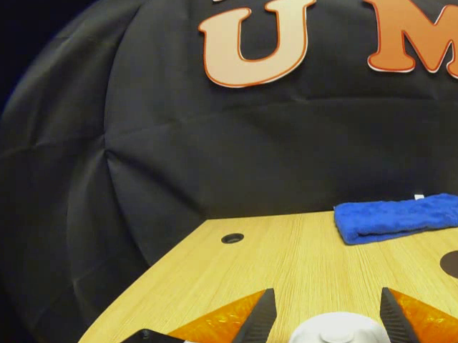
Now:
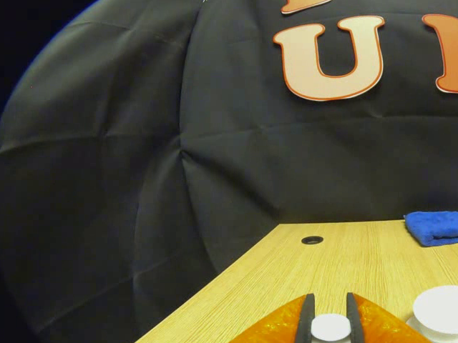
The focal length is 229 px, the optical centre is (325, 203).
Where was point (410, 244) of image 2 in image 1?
[334, 241]
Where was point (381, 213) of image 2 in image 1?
[313, 204]
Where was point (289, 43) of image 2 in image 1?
[212, 30]
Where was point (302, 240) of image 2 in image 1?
[222, 238]
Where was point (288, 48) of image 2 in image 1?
[210, 35]
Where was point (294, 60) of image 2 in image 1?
[215, 46]
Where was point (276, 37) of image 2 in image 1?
[201, 25]
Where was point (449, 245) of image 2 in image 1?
[378, 243]
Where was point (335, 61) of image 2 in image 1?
[258, 44]
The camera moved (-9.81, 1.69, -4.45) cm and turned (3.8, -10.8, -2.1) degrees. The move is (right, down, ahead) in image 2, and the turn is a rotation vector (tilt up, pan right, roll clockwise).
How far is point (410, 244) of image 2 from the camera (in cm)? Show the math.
Same point in image 1: (334, 241)
Lens distortion: too large to triangulate
Depth by eye ~ 50.8 cm
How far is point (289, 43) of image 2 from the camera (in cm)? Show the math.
Same point in image 1: (212, 30)
Lens distortion: too large to triangulate
Depth by eye ~ 52.1 cm
